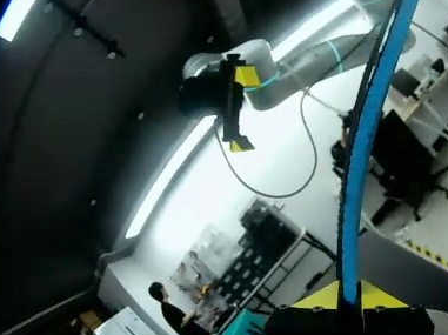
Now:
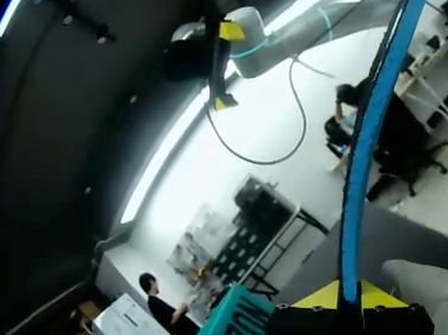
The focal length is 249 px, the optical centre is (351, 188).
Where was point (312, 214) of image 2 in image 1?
[317, 237]
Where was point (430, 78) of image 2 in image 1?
[435, 101]
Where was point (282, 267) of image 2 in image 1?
[287, 288]
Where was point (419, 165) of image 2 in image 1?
[424, 188]
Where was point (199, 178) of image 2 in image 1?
[205, 197]
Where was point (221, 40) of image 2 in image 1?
[237, 84]
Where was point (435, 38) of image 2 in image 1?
[440, 61]
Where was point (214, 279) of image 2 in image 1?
[218, 298]
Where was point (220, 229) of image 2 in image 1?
[225, 249]
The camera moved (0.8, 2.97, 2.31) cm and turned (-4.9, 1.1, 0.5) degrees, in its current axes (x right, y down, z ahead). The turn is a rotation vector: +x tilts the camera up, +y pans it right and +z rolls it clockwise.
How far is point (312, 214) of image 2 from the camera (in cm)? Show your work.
Same point in image 1: (317, 237)
Lens distortion: small
With the camera's turn undone = (317, 237) rotated by (4.9, -1.1, -0.5) degrees = (313, 216)
Disparity in y = 216 - 214 = 2 px, too small to triangulate
Estimated depth ~ 299.9 cm
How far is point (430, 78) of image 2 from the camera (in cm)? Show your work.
Same point in image 1: (435, 101)
Lens distortion: too large to triangulate
Estimated depth ~ 307.5 cm
